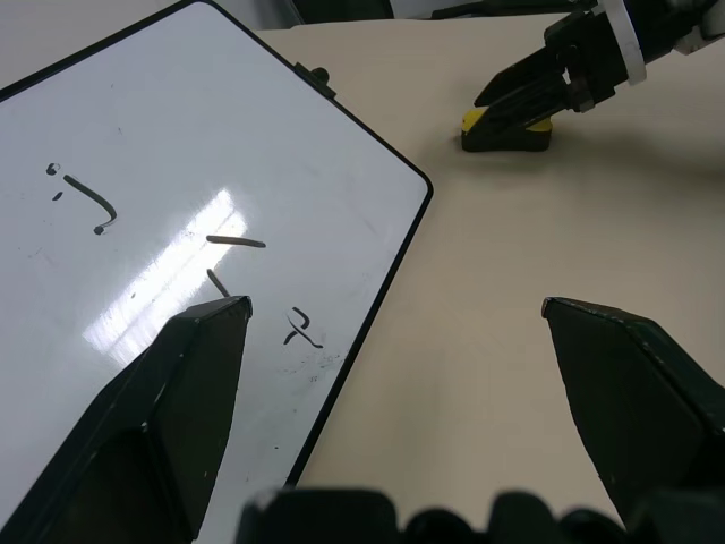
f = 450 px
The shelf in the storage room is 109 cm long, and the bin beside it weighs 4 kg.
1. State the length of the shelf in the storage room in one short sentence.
The shelf is 109 cm long.
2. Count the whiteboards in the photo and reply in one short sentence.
There is one whiteboard.
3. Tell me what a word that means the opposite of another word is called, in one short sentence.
It is called an antonym.
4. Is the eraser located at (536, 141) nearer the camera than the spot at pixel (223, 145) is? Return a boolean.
False
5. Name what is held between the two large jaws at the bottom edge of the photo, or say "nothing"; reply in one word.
Nothing
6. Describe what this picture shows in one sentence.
A wrist camera looks past two dark gripper jaws at a whiteboard with black marker strokes on a pale table, while another robot gripper at the top right is at a yellow and black eraser.
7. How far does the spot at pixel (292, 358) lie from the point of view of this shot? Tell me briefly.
It's roughly 21.2cm from the lens.
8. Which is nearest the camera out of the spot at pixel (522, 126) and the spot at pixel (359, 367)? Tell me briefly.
Going with the spot at pixel (359, 367).
